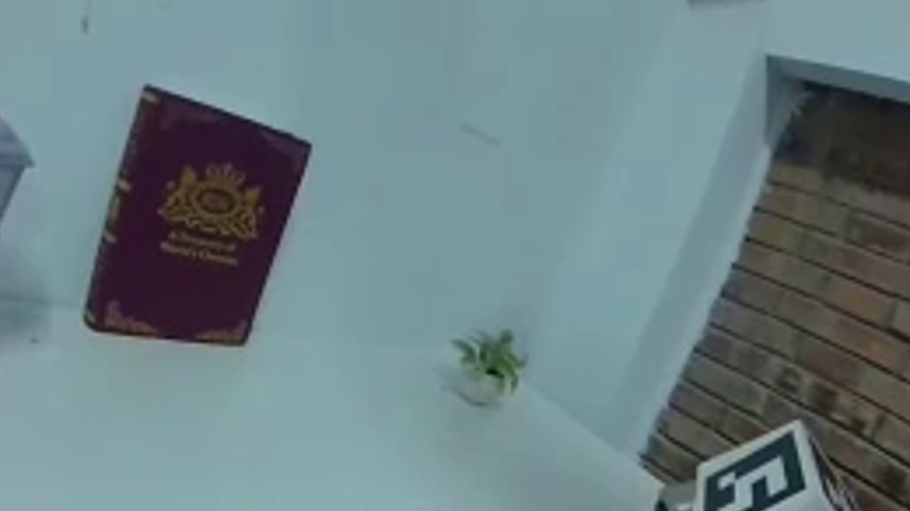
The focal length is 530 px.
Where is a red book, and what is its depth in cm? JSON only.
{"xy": [204, 180], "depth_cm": 45.1}
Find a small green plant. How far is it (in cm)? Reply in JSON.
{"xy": [484, 355], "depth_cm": 60.4}
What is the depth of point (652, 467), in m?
0.958
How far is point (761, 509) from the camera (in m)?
0.181
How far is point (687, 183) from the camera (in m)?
0.804
